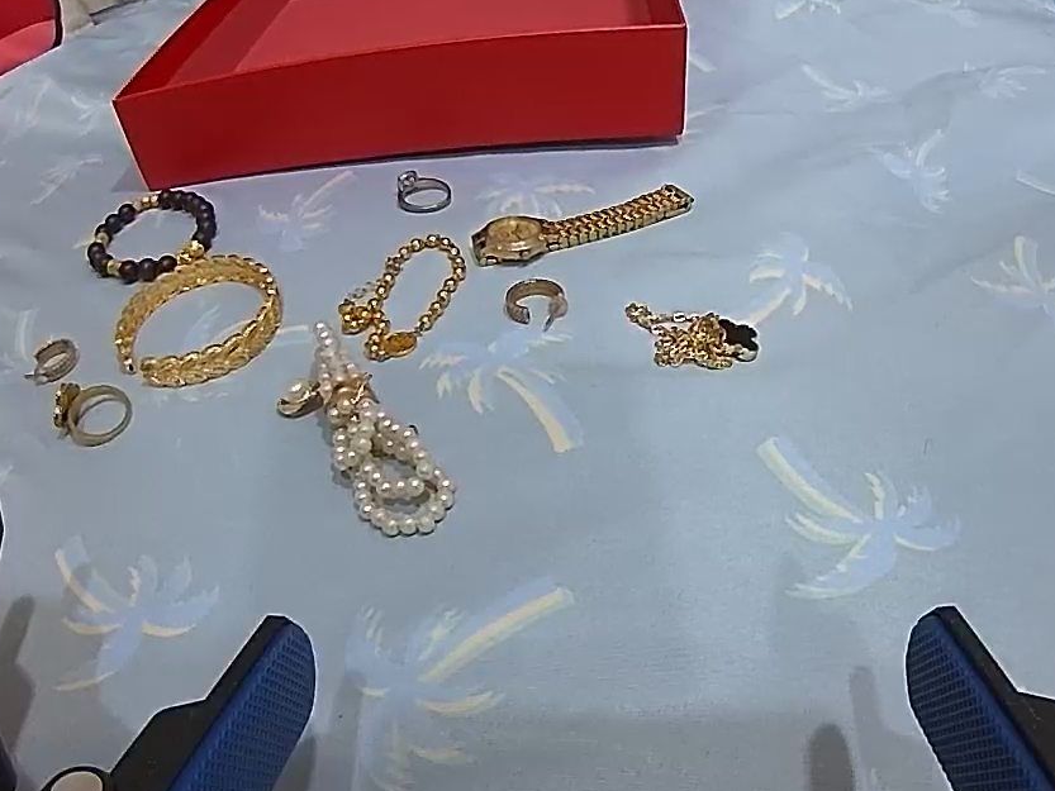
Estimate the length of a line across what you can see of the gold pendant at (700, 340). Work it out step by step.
True size ≈ 3.1 cm
Edges: (649, 334), (759, 349)
Size in the image = √((759 - 649)² + (349 - 334)²) = 111 px
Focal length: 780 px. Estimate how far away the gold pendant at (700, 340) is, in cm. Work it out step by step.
Depth = focal length · true size / size in the image = 780 · 3.1 / 111 = 21.8 cm
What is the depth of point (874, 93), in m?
0.343
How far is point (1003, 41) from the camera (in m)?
0.362
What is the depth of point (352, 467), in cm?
17.9
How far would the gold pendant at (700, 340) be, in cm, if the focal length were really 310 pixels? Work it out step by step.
Depth = focal length · true size / size in the image = 310 · 3.1 / 111 = 8.7 cm
